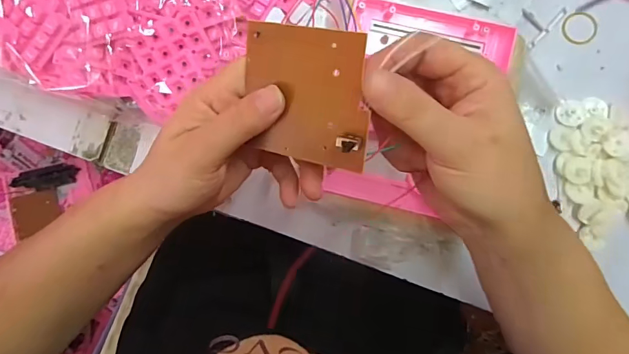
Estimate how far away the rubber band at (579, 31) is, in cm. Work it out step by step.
Opposite edges: (559, 29), (598, 29)
True size ≈ 3.4 cm
Apparent size = 598 - 559 = 39 px
Focal length ≈ 410 px
Distance from the camera = focal length · true size / apparent size = 410 · 3.4 / 39 = 35.7 cm
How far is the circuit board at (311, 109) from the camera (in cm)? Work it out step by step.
Opposite edges: (307, 27), (307, 163)
True size ≈ 7.2 cm
Apparent size = 163 - 27 = 136 px
Distance from the camera = focal length · true size / apparent size = 410 · 7.2 / 136 = 21.7 cm
